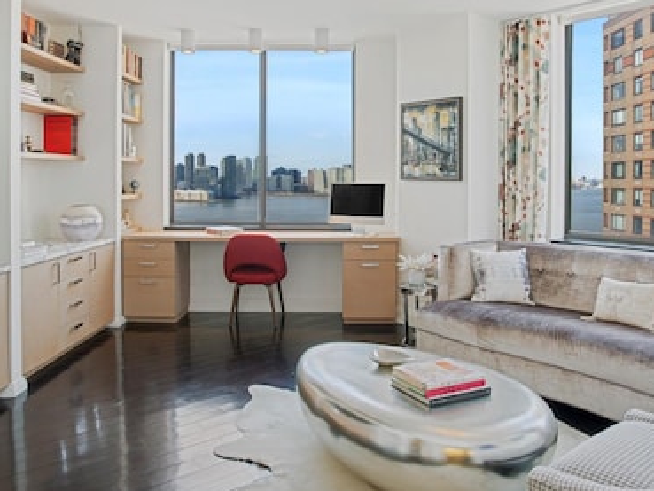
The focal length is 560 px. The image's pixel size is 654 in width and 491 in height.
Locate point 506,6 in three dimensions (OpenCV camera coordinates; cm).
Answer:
(135, -180, 404)

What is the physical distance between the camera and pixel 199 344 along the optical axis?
451 cm

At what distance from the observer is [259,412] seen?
320 centimetres

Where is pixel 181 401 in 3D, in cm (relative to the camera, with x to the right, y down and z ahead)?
(-83, 89, 339)

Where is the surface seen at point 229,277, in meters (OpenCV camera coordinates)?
(-0.81, 0.26, 4.83)

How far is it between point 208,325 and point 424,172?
2.32 metres

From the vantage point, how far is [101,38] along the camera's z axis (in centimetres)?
474

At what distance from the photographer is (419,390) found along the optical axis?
7.52ft

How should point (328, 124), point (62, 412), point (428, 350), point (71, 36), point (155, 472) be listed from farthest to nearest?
point (328, 124) > point (71, 36) > point (428, 350) > point (62, 412) > point (155, 472)

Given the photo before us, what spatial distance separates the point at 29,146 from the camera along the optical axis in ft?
14.3

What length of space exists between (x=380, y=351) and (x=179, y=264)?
290 centimetres

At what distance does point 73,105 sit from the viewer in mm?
4765

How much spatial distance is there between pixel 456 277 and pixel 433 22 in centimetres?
210

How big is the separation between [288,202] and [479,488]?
404cm

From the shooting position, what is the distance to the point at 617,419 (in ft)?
9.56

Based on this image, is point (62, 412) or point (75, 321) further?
point (75, 321)

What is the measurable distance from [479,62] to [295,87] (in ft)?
6.52

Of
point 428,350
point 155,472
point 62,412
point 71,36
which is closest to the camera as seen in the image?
point 155,472

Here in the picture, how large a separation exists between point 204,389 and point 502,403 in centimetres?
196

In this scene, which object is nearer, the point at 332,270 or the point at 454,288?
the point at 454,288

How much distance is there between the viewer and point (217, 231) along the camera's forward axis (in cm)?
529

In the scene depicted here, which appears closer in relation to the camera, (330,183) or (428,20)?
(428,20)

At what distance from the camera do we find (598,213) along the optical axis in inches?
169
